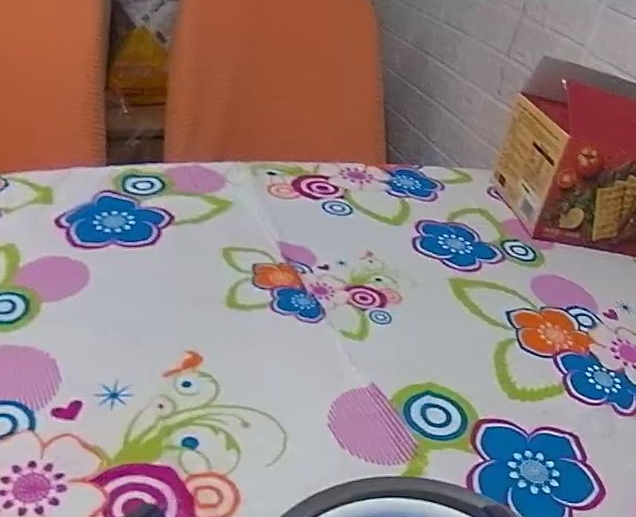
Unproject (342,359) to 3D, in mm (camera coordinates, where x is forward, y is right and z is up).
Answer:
(372, 15, -61)

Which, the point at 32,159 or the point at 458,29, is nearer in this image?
the point at 32,159

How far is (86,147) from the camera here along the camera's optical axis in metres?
0.845

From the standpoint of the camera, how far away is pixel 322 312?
408mm

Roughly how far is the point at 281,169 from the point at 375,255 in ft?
0.509

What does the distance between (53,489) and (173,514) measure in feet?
0.194

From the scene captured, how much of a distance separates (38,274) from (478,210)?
40.3 centimetres

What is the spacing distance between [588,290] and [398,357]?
0.738 feet

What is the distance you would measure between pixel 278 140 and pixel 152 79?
389 millimetres

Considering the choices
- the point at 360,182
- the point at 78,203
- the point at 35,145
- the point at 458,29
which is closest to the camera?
the point at 78,203

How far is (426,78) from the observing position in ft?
3.813

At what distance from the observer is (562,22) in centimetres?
81.5

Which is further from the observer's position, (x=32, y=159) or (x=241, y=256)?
(x=32, y=159)

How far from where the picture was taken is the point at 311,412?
0.330 metres

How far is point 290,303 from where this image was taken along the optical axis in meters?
0.410

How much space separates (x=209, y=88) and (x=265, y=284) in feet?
1.975

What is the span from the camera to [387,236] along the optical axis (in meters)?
0.511

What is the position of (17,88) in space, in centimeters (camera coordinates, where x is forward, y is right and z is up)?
(80.6, -42.9, 26.0)

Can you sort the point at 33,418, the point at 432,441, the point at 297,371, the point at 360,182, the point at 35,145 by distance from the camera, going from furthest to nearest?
the point at 35,145, the point at 360,182, the point at 297,371, the point at 432,441, the point at 33,418

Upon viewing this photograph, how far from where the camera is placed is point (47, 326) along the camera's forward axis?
350 mm

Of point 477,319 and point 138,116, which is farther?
point 138,116

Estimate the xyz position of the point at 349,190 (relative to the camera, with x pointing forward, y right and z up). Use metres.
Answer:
(0.574, 0.029, 0.063)

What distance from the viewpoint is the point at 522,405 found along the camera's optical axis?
1.196 ft
